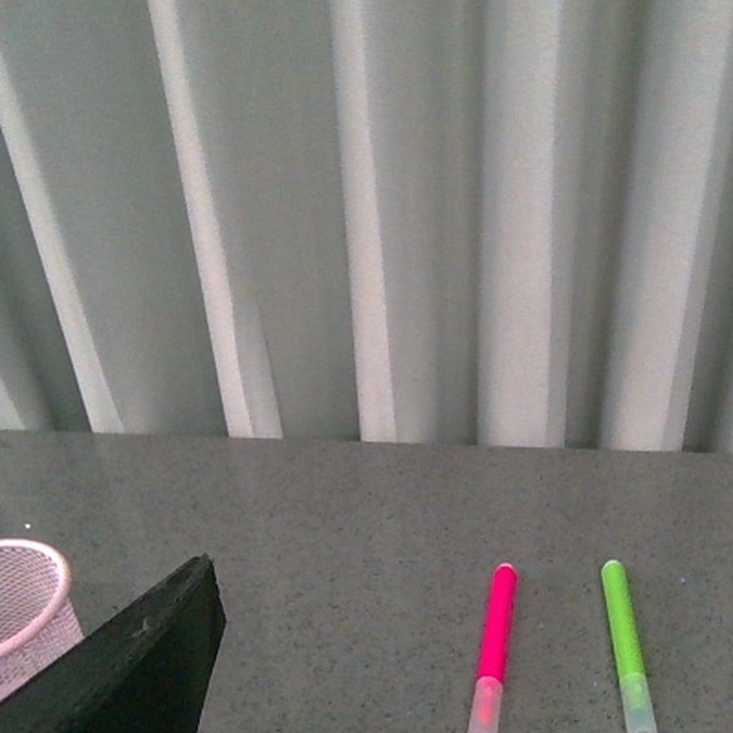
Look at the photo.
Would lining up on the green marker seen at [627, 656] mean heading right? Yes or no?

yes

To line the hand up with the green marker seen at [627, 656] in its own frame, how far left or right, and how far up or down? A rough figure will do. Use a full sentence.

The sideways and vertical offset from the gripper's axis to the green marker seen at [627, 656] is 10 centimetres right and 26 centimetres down.

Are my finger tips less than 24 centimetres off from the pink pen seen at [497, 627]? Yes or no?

no

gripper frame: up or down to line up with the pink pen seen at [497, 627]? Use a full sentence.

In the end effector's frame, pointing straight at the pink pen seen at [497, 627] requires the gripper to move down.

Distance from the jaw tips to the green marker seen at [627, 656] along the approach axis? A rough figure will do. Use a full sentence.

For the fingertips to be even with the green marker seen at [627, 656], the arm must advance 22 centimetres.

